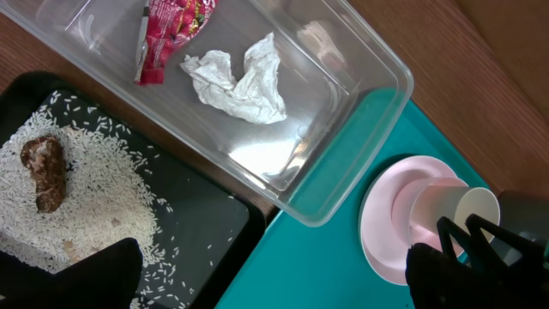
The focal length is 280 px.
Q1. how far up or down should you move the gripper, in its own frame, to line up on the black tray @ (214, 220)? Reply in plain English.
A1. Move the gripper 14.2cm down.

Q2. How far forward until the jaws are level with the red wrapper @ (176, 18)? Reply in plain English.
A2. 23.9cm ahead.

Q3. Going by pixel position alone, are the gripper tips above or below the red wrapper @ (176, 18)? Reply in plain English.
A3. In the image, the gripper tips are below the red wrapper @ (176, 18).

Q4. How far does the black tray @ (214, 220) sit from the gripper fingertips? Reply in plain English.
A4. The gap is 24.9cm.

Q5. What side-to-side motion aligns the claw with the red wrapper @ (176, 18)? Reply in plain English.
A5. Something like 10.0cm left.

